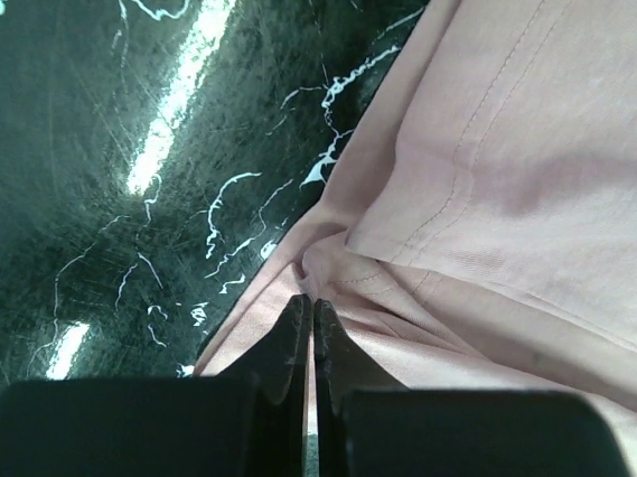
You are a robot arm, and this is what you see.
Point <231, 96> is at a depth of 14 cm.
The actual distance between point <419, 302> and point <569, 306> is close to 6 cm.
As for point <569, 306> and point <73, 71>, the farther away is point <569, 306>.
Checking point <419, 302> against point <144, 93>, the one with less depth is point <144, 93>.
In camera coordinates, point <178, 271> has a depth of 17 cm.
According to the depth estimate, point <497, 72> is 13 cm from the camera.
